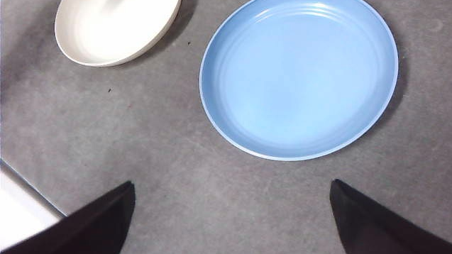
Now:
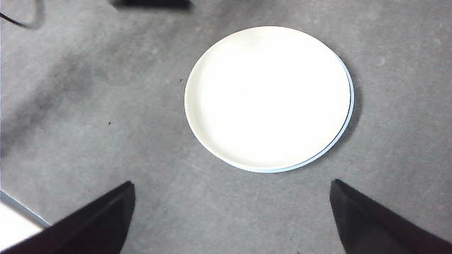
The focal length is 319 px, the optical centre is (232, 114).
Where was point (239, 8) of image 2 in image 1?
out of view
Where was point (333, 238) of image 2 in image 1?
hidden
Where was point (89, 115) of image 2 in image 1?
[88, 80]
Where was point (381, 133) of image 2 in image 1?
[429, 120]
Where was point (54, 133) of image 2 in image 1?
[53, 98]
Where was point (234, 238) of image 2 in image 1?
[239, 232]
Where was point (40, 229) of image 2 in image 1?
[36, 202]
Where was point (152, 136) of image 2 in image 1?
[155, 108]
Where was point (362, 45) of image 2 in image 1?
[415, 4]
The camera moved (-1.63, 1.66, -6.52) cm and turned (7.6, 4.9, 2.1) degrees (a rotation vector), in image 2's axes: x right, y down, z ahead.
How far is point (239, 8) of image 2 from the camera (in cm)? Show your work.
Same point in image 1: out of view, so can't triangulate
Estimated depth ≈ 51.5 cm
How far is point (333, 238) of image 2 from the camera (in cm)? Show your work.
Same point in image 1: hidden, so can't triangulate
Estimated depth ≈ 33.4 cm
